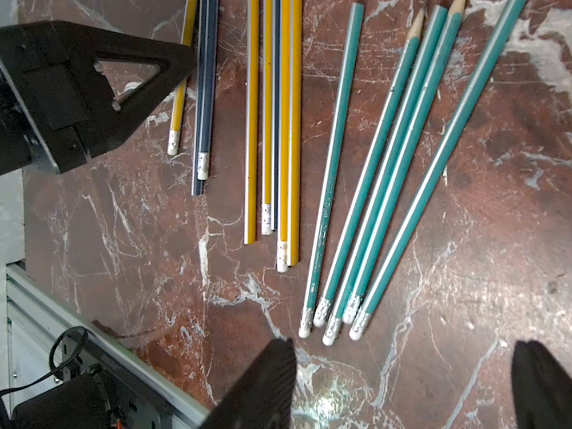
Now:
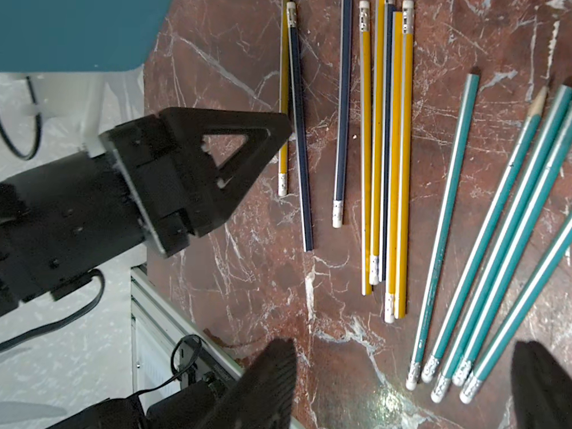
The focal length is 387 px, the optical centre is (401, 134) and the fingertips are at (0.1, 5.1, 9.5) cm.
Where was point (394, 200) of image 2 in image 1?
[285, 142]
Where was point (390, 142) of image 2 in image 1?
[281, 82]
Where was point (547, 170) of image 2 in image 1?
[424, 91]
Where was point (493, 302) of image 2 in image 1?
[378, 232]
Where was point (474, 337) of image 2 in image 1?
[362, 270]
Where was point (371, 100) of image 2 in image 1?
[260, 40]
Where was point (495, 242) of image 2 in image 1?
[379, 170]
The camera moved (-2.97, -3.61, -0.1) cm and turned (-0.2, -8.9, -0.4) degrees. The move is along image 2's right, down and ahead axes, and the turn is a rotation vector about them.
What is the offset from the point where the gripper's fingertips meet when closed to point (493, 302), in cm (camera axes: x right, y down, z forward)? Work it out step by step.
In image 1: (378, 232)
Lens distortion: small
With the camera's turn undone = (378, 232) rotated by (0.2, 8.9, 0.4) degrees = (438, 231)
Parallax in y = 231 - 302 = -71 px
Pixels from centre = 231 - 134 = 97 px
Depth = (focal length * move down - pixels from centre * move ahead) / parallax = (387 * (-3.61) - 97 * (-0.1)) / (-71) = (-1397.07 - (-9.7)) / (-71) = -1387.37 / (-71) = 19.5 cm
Right of the camera ≈ 4.7 cm
Down from the camera ≈ 8.0 cm
From the fingertips = (right, down, depth) - fingertips = (4.7, 8.0, 19.5) - (0.1, 5.1, 9.5) = (4.6, 2.9, 10.0) cm
Between the fingers? no
